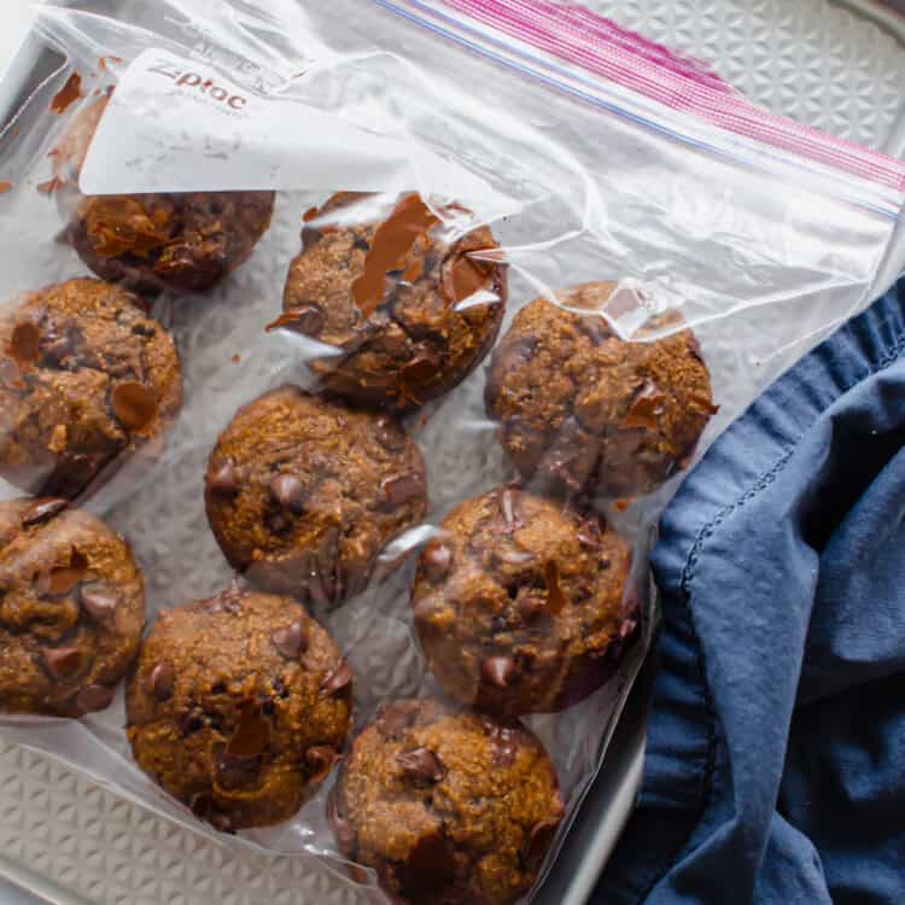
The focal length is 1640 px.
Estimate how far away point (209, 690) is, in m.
0.484
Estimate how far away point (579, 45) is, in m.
0.549
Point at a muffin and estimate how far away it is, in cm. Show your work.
Position in the image: (239, 707)
Opposite edges: (234, 587), (241, 828)
Span in the image = √((241 - 234)² + (828 - 587)²) = 241 px
Real span ≈ 7.2 cm
Distance = focal length × real span / span in the image = 1640 × 7.2 / 241 = 49.0 cm
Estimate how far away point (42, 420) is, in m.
0.494
